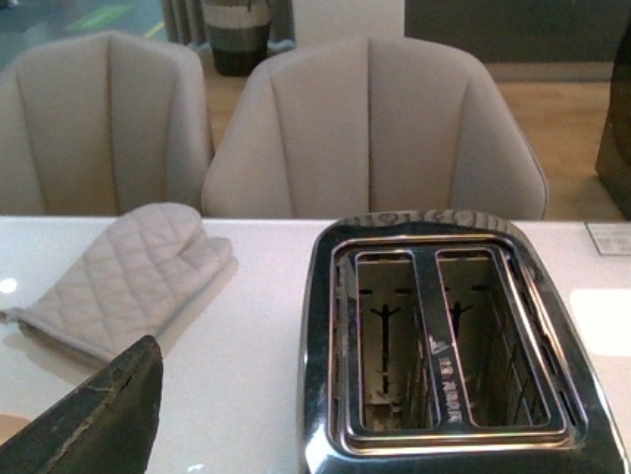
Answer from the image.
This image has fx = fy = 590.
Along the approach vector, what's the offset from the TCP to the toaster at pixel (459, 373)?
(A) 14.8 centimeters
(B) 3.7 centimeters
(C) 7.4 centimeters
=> (A)
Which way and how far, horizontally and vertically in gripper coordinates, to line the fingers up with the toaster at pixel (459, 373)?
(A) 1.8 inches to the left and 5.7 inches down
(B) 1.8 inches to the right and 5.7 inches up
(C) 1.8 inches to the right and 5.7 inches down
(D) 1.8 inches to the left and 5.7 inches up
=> (C)
